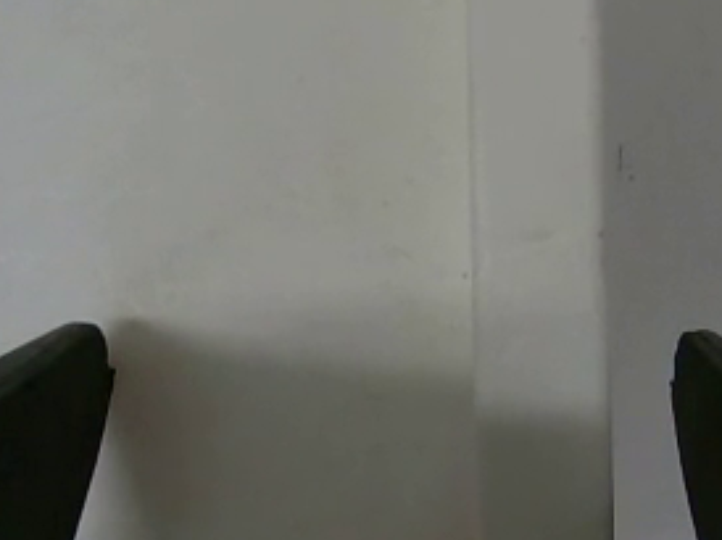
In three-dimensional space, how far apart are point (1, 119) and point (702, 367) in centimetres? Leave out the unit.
10.8

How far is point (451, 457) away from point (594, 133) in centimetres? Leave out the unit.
5.6

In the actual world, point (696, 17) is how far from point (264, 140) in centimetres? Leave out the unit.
27.4

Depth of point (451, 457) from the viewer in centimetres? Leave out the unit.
14.6

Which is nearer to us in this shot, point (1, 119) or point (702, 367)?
point (702, 367)

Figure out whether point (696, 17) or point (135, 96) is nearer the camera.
point (135, 96)

